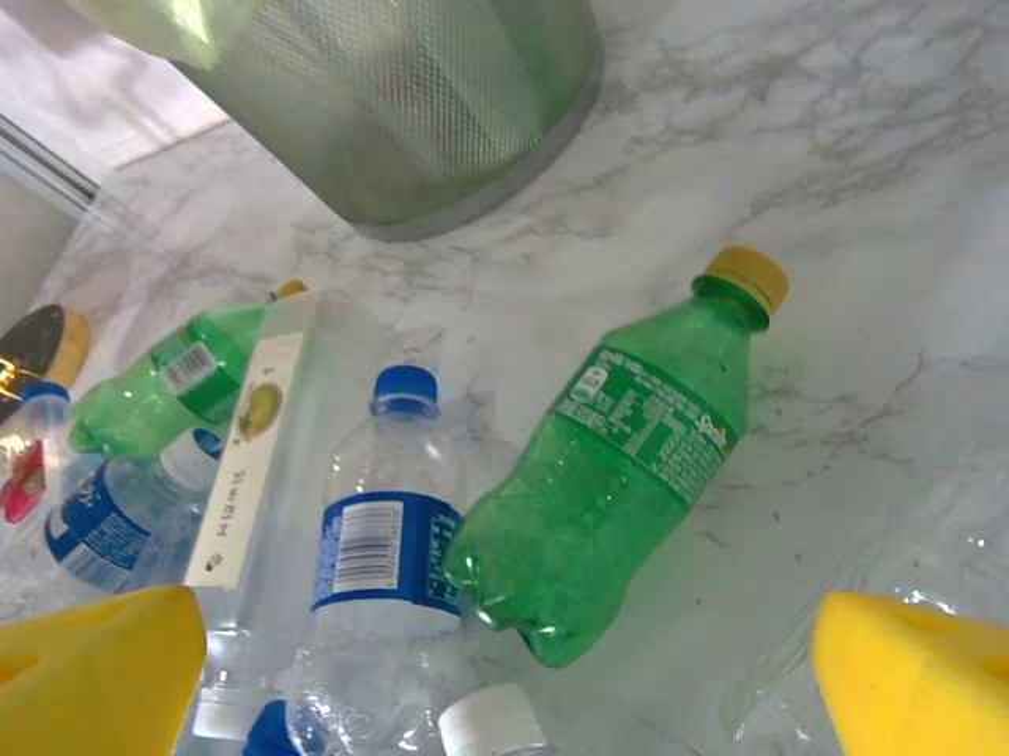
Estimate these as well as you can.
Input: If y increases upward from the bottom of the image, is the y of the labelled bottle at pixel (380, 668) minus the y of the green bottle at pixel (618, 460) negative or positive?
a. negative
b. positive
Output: a
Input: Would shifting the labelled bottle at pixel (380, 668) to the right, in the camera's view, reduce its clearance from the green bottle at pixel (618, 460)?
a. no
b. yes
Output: b
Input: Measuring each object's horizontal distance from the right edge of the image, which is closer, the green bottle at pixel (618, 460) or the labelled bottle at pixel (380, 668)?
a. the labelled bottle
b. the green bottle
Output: b
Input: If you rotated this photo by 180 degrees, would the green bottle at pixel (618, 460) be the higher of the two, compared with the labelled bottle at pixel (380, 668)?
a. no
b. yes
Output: a
